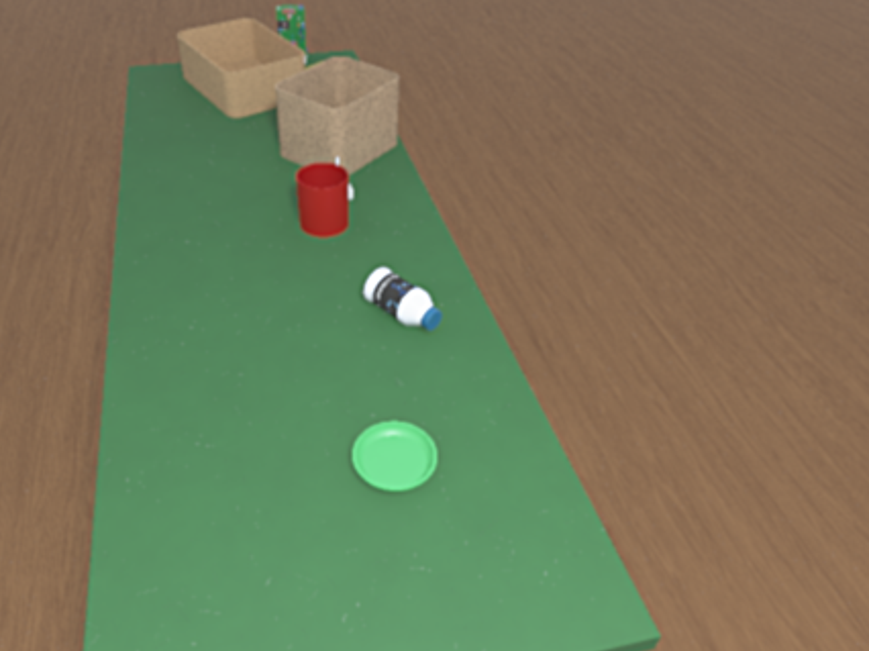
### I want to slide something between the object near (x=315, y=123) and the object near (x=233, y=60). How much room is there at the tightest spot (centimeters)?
12.2 cm

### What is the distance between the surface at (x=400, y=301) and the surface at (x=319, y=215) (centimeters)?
24.4 cm

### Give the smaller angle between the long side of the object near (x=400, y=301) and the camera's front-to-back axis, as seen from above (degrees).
52°

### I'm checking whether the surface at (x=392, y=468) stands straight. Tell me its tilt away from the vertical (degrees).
90°

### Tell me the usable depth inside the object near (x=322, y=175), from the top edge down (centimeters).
8.8 cm

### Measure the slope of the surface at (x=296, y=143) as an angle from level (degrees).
90°

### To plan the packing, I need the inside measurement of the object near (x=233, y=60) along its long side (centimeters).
25.9 cm

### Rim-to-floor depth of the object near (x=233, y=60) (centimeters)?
9.3 cm

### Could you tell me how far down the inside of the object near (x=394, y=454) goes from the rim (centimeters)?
1.1 cm

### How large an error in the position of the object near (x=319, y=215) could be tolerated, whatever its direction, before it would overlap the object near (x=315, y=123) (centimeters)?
10.4 cm

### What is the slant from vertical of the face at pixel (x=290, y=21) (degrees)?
1°

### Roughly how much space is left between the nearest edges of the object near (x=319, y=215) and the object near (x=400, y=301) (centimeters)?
16.3 cm

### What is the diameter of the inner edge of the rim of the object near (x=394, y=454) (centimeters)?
8.9 cm

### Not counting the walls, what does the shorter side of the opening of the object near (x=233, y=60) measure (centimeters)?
18.0 cm

